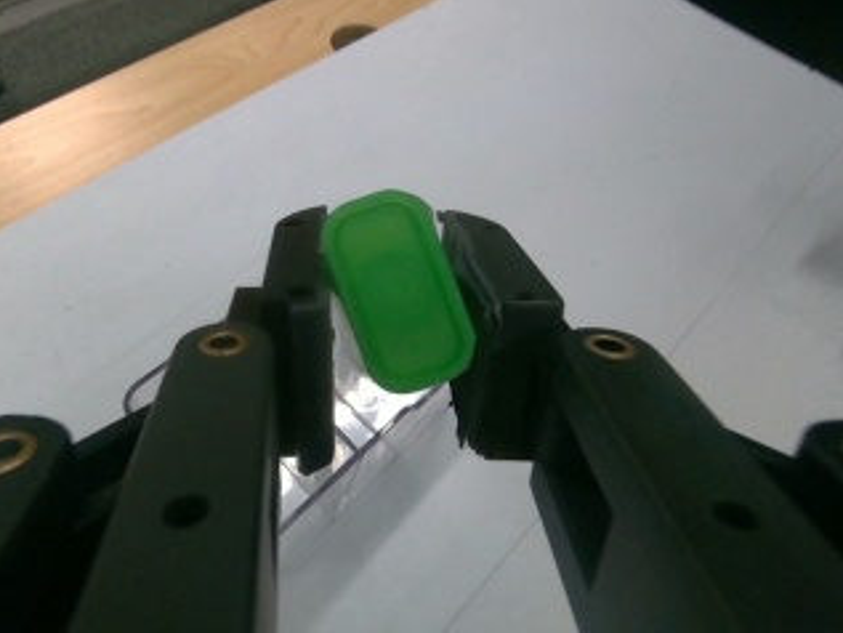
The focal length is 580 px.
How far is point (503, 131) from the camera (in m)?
0.390
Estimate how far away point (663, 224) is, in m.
0.360
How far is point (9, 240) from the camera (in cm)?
31.0
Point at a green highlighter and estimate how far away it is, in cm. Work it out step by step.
Location: (386, 261)
Edges: (363, 196), (431, 384)
Size in the image = √((431 - 363)² + (384 - 196)²) = 200 px
Real size ≈ 3.2 cm
Distance from the camera = focal length · real size / size in the image = 580 · 3.2 / 200 = 9.3 cm
